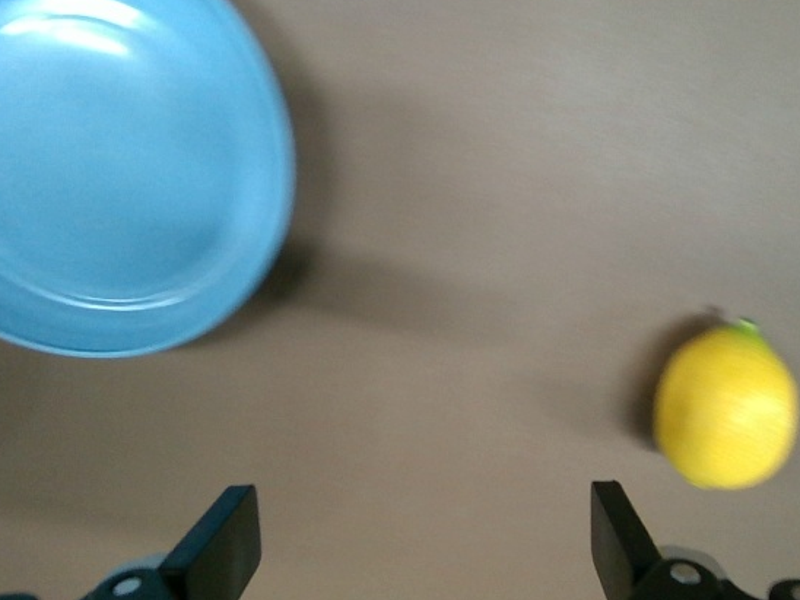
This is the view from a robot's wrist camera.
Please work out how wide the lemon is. approximately 2.9 inches
